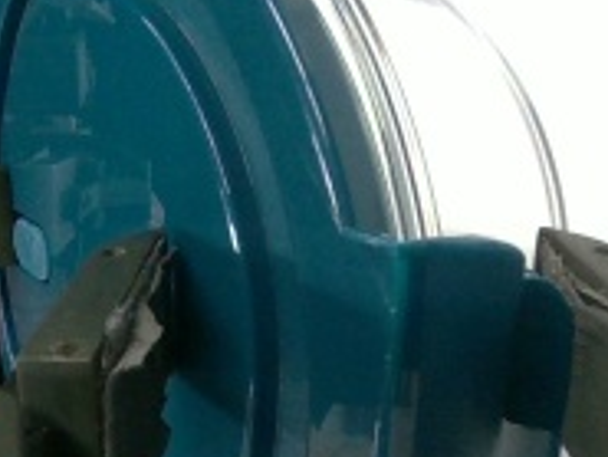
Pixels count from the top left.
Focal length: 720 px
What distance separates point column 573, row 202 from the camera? 20.5 cm
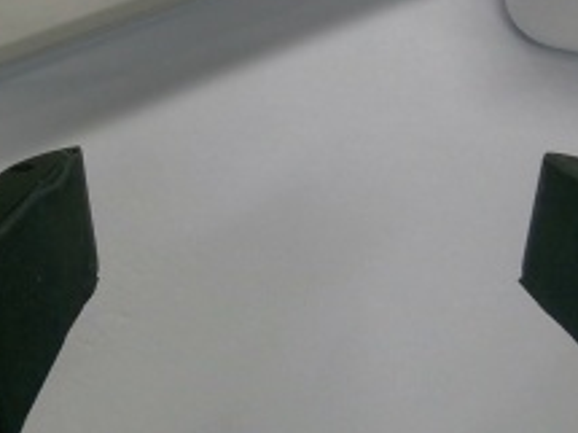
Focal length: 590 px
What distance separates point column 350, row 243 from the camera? 22.9 cm
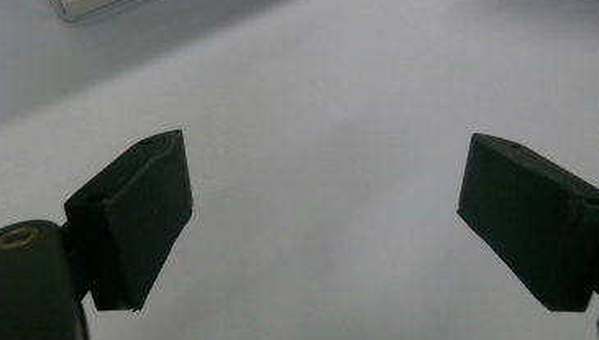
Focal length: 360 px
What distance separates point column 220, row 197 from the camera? 17.2 cm
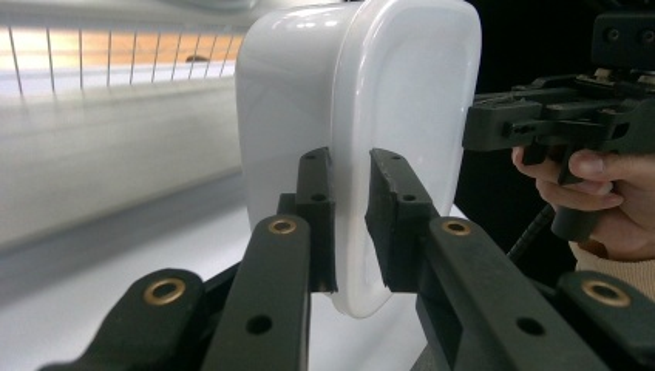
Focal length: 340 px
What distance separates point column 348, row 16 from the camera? 12.4 cm
